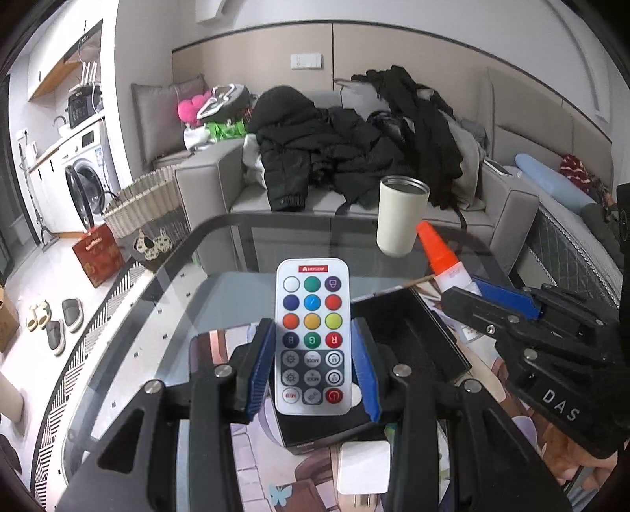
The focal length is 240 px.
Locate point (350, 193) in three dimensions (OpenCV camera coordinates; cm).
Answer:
(12.4, -23.0, 79.5)

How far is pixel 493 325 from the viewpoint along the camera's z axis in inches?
3.84

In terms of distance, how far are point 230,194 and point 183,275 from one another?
1.614 feet

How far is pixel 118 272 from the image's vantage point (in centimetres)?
102.5

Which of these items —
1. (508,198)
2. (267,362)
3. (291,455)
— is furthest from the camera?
(508,198)

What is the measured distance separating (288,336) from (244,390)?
52mm

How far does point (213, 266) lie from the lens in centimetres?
42.8

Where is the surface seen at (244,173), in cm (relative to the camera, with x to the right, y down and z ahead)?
(-28.2, -36.1, 91.3)

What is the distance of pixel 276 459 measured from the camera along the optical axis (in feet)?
0.574

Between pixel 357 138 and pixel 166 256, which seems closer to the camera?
pixel 357 138

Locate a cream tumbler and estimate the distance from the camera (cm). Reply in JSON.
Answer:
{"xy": [400, 215], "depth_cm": 36.9}

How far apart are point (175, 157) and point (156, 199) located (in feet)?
1.187

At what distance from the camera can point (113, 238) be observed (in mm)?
981

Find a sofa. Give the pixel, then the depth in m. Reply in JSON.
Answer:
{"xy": [221, 177], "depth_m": 0.724}

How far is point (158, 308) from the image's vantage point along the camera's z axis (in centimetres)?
33.6

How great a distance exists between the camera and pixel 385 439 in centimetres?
17.7

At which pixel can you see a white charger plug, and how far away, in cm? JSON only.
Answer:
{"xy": [362, 467], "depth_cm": 14.8}

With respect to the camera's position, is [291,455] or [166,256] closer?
[291,455]

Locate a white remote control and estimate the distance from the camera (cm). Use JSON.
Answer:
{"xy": [312, 335], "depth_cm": 12.3}

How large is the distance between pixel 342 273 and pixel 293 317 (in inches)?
1.43

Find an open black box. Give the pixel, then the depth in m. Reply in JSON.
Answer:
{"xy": [410, 347], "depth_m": 0.257}

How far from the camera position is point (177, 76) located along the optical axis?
1.033m
